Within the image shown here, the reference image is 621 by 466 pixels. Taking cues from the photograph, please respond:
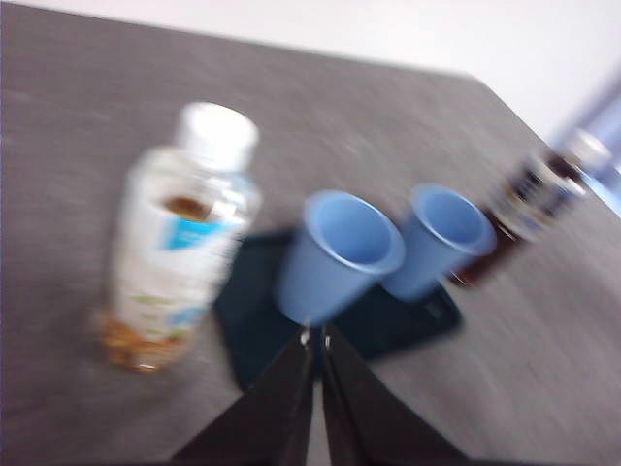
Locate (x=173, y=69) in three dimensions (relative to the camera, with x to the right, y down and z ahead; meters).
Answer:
(-0.195, -0.222, 0.598)

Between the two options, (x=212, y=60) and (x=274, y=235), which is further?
(x=212, y=60)

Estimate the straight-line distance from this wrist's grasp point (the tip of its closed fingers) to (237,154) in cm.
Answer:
12.4

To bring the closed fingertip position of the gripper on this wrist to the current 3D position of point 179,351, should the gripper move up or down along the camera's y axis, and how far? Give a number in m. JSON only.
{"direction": "down", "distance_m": 0.059}

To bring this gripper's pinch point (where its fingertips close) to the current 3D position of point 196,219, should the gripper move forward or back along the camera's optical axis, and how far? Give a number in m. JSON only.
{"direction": "forward", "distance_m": 0.103}

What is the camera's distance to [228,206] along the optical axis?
231mm

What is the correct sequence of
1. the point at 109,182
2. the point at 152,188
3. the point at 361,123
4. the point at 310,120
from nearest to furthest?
the point at 152,188, the point at 109,182, the point at 310,120, the point at 361,123

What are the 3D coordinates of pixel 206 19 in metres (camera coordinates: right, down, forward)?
(-0.170, -0.327, 0.677)

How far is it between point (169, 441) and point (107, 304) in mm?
119

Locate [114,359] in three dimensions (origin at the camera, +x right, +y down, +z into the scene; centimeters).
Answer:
(-14.9, 9.2, 32.4)

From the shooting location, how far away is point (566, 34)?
1043mm

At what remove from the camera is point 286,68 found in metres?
0.727

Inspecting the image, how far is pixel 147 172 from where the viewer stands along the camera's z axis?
0.222m

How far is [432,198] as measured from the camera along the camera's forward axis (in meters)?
0.447

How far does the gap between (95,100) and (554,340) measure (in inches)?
24.00

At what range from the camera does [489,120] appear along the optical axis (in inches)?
36.36

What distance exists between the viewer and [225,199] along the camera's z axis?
230mm

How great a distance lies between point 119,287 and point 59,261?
0.128 meters

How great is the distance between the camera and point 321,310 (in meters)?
0.385

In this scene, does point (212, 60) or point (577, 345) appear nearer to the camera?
point (577, 345)

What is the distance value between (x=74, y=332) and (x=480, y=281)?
1.420 ft

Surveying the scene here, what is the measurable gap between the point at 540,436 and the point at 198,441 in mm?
466

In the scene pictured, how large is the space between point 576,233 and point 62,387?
0.765 m

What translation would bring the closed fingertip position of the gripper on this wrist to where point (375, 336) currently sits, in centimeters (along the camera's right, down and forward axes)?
(5.6, 7.1, 30.9)

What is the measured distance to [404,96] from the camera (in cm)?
83.8

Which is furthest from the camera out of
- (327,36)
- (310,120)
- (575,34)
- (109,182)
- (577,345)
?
(575,34)

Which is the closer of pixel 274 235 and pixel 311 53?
pixel 274 235
